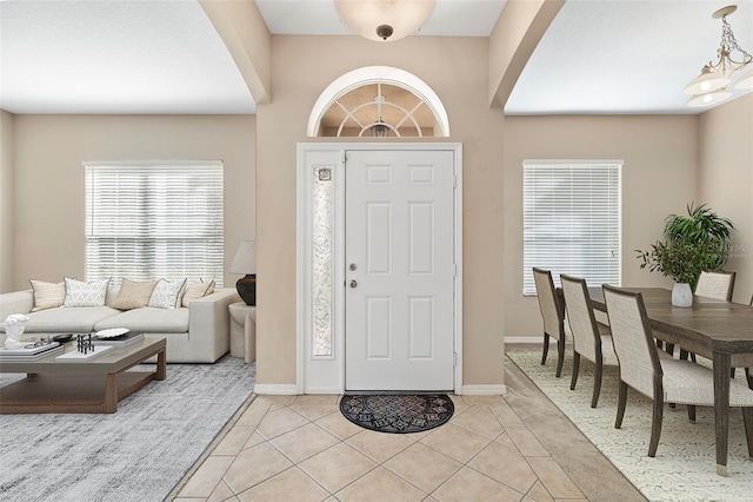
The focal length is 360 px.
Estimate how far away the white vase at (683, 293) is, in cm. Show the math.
Opposite edges: (682, 282), (682, 307)
Physical size ≈ 20.2 cm
Size in pixels = 307 - 282 = 25 px
Depth = focal length × physical size / size in pixels = 360 × 20.2 / 25 = 290.9 cm
